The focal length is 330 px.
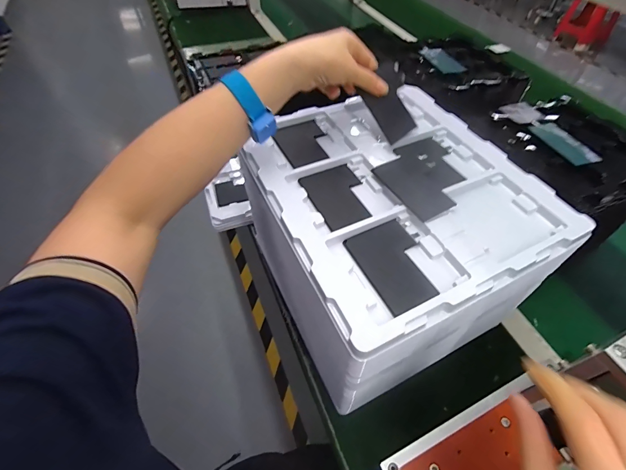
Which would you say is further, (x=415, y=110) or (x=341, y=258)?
(x=415, y=110)

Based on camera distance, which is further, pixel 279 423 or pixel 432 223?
pixel 279 423

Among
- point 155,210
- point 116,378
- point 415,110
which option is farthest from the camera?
point 415,110

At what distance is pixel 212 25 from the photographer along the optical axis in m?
1.269

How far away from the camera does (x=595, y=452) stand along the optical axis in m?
0.151

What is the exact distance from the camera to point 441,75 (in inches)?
22.88

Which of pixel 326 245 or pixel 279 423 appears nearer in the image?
pixel 326 245

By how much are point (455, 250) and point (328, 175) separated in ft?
0.537

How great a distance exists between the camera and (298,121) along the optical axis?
0.433m

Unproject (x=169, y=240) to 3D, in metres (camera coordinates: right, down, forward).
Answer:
(-0.454, 0.016, 1.087)

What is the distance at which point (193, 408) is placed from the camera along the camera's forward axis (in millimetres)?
928

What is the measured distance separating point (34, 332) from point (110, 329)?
37mm

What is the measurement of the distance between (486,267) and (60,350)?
31.6 cm

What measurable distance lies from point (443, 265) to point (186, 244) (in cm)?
101.3

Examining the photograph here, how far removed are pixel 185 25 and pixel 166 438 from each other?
51.90 inches

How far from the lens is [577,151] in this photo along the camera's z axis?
1.494ft

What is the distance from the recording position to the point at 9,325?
0.677 feet

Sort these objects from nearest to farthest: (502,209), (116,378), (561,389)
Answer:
(561,389)
(116,378)
(502,209)

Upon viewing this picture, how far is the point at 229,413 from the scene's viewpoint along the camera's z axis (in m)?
0.979

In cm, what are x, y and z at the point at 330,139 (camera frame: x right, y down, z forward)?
(2.4, -12.2, 41.5)

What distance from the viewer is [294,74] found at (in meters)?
0.326

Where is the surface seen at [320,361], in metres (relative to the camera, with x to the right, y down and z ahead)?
(0.011, 0.168, 0.436)

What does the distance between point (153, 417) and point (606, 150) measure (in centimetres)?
109.2
